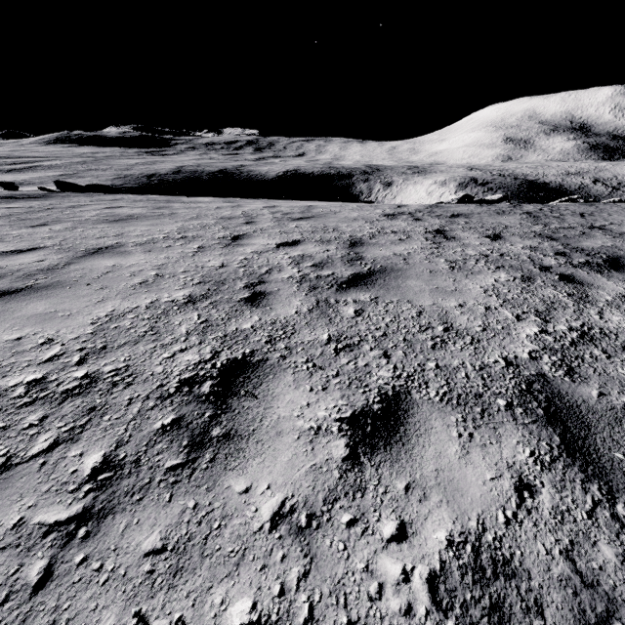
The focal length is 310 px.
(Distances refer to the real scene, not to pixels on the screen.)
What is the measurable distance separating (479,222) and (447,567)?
798cm

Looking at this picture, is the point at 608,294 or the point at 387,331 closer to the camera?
the point at 387,331

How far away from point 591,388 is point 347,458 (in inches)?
74.0

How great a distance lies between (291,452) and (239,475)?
0.28m

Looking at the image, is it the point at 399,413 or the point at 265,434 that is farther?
the point at 399,413

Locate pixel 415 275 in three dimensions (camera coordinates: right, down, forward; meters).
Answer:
(1.36, -0.48, 4.13)

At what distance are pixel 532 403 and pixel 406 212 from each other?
7.53 meters

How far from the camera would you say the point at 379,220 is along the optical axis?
7.57 m

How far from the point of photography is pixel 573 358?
8.27 feet

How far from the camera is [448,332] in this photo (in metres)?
2.85

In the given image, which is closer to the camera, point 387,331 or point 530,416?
point 530,416

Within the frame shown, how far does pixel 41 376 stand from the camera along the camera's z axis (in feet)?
7.18

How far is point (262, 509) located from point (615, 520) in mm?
1595

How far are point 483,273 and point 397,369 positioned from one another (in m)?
2.73

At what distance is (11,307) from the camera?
3105 millimetres

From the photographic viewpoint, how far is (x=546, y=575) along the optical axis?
1216 millimetres

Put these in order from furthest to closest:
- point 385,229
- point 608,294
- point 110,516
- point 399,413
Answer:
point 385,229 > point 608,294 > point 399,413 > point 110,516

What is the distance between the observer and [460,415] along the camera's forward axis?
195cm

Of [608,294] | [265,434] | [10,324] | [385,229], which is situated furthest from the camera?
[385,229]

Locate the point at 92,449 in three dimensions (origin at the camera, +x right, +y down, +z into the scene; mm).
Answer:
(-1178, 734, 1672)

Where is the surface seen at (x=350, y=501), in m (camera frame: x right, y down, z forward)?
(0.18, 0.88, 1.46)

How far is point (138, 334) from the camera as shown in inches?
106

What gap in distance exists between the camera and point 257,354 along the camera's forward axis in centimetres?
248
